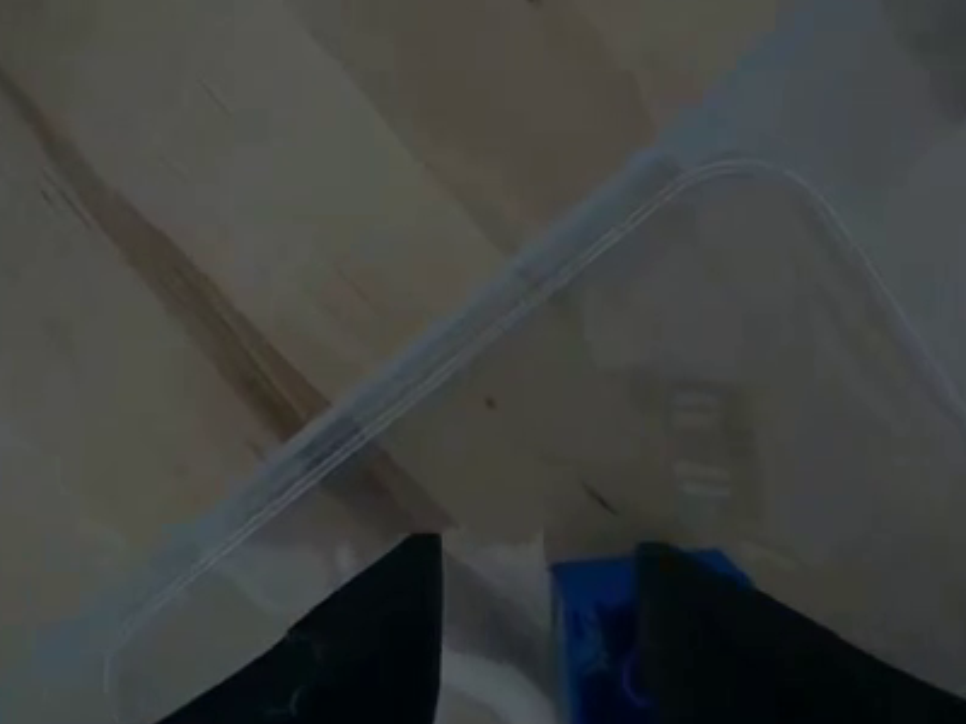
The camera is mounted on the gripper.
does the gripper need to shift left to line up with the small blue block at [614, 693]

No.

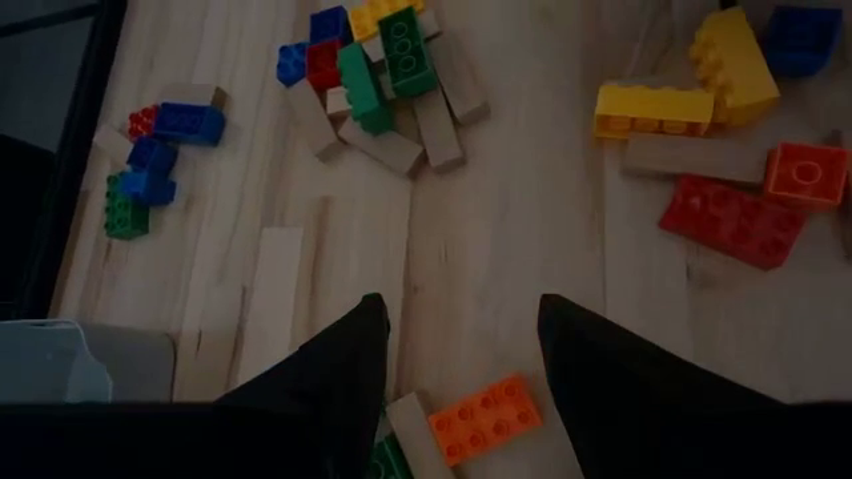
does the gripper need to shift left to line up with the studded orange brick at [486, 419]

No.

